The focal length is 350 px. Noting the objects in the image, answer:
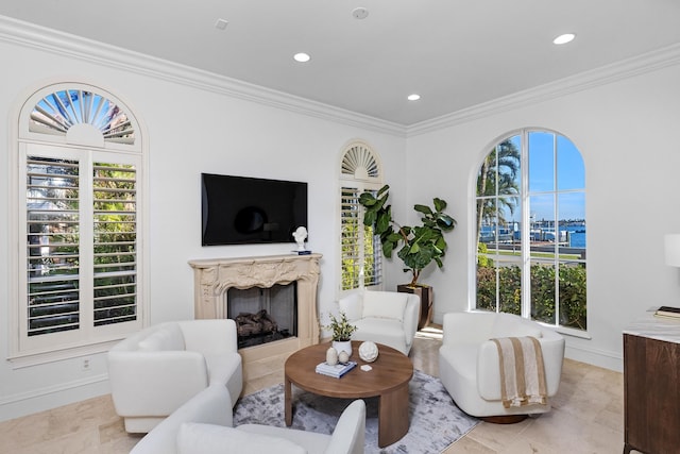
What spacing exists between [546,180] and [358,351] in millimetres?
3291

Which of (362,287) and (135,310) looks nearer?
(135,310)

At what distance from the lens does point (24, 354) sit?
9.61ft

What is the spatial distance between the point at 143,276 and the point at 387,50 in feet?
10.6

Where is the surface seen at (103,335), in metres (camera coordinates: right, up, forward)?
(-2.20, -1.01, 3.28)

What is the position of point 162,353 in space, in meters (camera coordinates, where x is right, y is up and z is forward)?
(-1.24, -0.88, 2.46)

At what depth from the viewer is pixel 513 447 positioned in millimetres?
2453

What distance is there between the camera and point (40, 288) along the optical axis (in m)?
3.01

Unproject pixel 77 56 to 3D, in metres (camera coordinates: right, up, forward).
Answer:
(-2.38, 1.54, 3.20)

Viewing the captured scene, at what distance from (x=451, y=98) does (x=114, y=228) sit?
4.19 m

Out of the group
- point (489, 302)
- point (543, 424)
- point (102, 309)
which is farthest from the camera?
point (489, 302)

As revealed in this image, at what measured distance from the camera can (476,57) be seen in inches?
139

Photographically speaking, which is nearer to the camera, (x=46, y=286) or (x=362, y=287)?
(x=46, y=286)

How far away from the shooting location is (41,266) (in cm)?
302

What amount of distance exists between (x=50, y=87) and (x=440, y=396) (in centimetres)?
440

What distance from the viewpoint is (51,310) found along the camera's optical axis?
3.05m

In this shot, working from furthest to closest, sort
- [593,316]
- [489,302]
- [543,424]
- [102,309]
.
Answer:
1. [489,302]
2. [593,316]
3. [102,309]
4. [543,424]

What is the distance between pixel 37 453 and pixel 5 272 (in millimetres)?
1426

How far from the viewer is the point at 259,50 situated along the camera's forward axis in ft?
11.1

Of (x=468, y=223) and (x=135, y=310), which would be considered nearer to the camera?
(x=135, y=310)

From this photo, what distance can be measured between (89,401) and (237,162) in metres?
2.74

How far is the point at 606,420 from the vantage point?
2.78 metres

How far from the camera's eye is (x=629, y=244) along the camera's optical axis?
3703 millimetres
